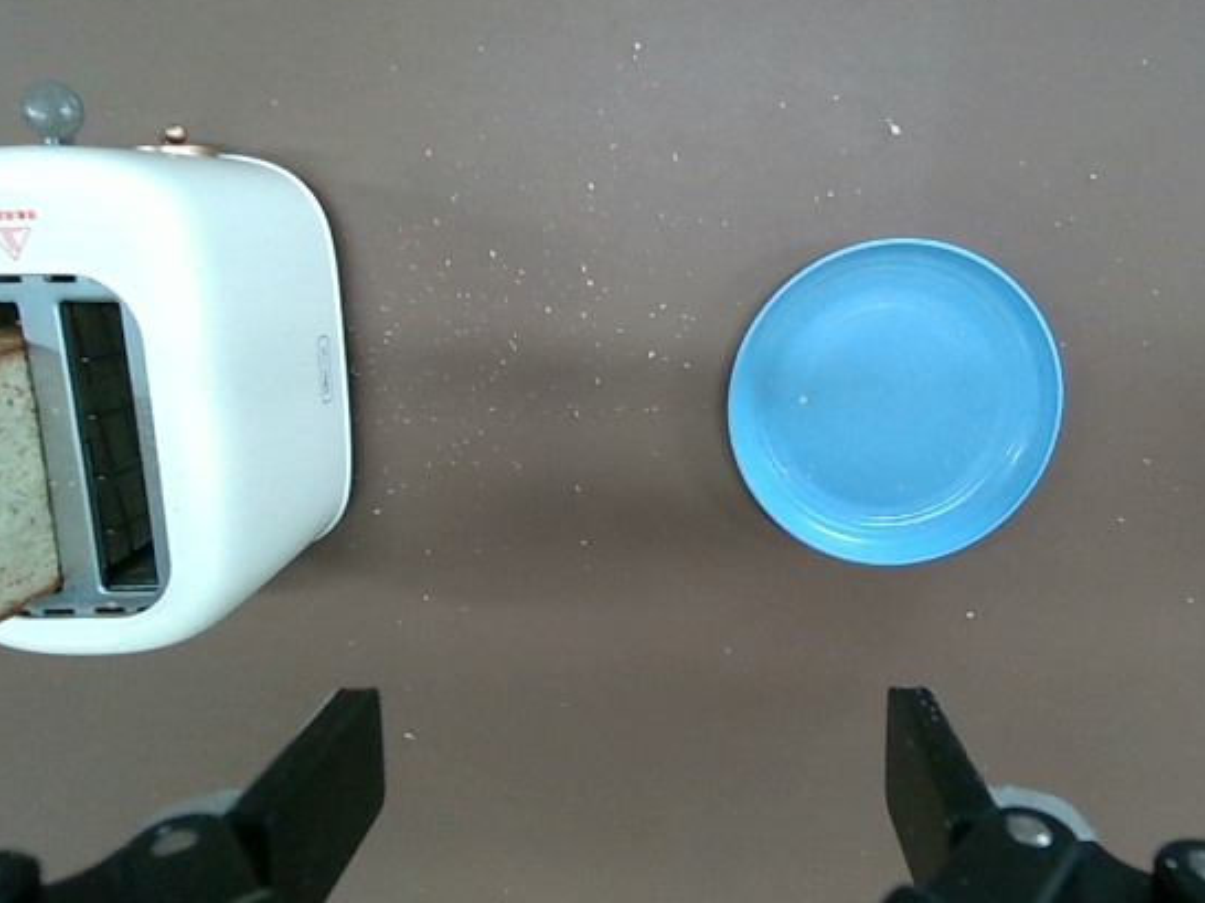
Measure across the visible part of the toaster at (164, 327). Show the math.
Actual span: about 22.2 cm
Edges: (164, 146), (164, 645)
Apparent span = 645 - 146 = 499 px
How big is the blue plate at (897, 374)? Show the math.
Actual span: about 19.9 cm
Edges: (729, 401), (1062, 401)
Apparent span = 1062 - 729 = 333 px
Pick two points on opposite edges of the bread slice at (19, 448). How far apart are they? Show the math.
Actual span: about 11.3 cm
Edges: (19, 334), (19, 610)
Apparent span = 610 - 334 = 276 px
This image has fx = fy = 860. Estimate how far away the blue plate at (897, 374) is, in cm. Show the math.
Distance = focal length * actual span / apparent span = 860 * 19.9 / 333 = 51.4 cm
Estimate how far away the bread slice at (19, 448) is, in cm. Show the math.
Distance = focal length * actual span / apparent span = 860 * 11.3 / 276 = 35.2 cm
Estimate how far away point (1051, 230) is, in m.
0.508
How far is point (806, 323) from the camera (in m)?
0.507
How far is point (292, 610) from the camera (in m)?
0.546
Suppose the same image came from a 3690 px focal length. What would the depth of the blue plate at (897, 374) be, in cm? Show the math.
Distance = focal length * actual span / apparent span = 3690 * 19.9 / 333 = 220.5 cm
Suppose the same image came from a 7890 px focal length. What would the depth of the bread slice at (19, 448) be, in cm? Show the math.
Distance = focal length * actual span / apparent span = 7890 * 11.3 / 276 = 323.0 cm
